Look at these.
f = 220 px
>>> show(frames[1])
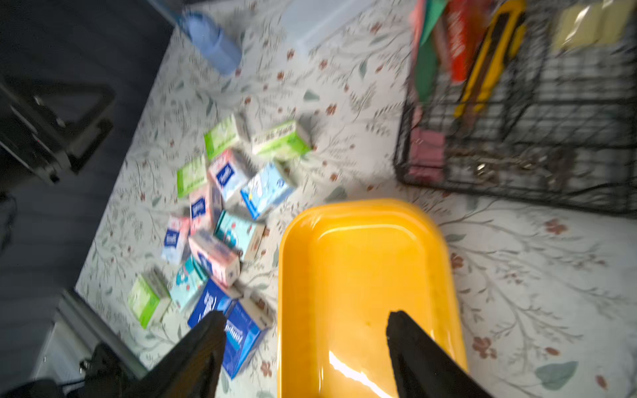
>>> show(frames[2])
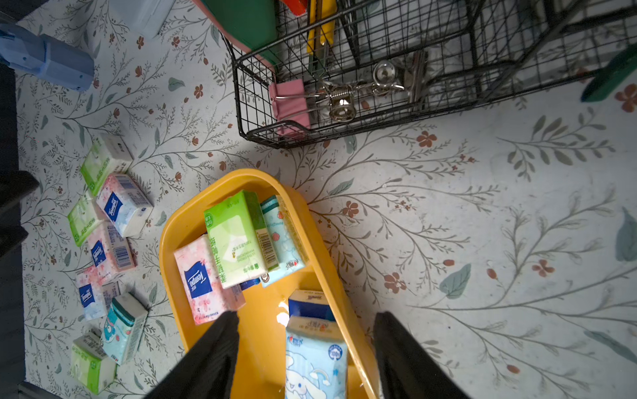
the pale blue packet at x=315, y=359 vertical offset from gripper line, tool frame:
10.3 cm down
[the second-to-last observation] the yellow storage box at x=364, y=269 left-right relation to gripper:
right
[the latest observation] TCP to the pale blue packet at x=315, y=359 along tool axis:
4.3 cm
